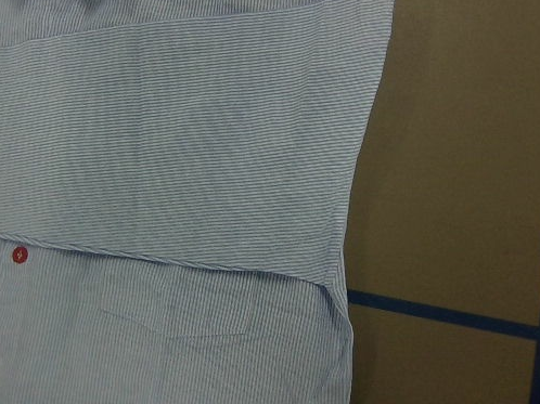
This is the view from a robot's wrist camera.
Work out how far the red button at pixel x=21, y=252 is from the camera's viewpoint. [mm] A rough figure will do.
About 381 millimeters

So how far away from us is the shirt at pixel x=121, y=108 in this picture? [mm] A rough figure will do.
About 390 millimeters

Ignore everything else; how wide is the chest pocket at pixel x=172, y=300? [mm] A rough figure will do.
About 52 millimeters

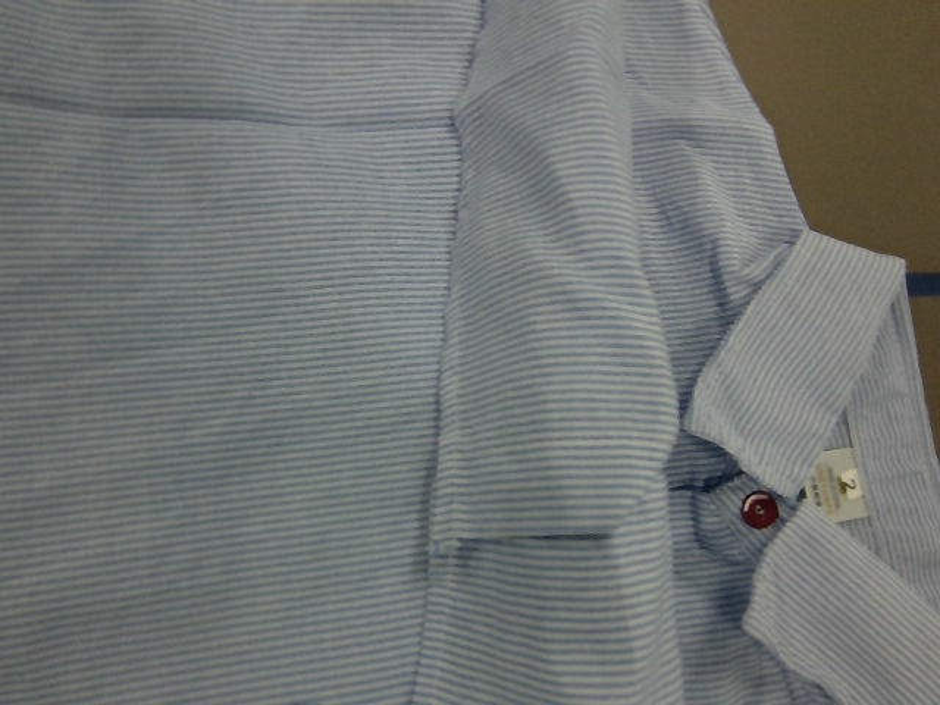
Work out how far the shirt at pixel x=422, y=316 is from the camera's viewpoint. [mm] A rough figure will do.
About 228 millimeters

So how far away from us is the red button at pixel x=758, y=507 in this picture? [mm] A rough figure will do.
About 239 millimeters

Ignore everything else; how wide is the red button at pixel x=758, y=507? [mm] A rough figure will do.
About 13 millimeters

